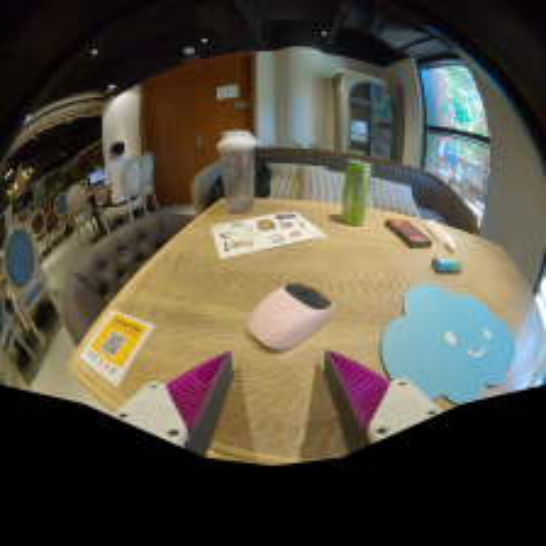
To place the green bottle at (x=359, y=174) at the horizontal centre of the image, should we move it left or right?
left
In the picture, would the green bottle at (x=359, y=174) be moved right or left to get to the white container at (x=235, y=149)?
left
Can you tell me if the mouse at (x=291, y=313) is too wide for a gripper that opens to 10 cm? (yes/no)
No.
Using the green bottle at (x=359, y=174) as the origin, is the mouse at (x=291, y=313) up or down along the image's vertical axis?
down
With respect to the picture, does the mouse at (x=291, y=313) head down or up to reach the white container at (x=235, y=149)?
up
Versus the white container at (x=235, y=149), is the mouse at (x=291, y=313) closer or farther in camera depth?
closer
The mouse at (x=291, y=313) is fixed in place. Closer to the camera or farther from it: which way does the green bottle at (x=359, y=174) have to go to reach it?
closer
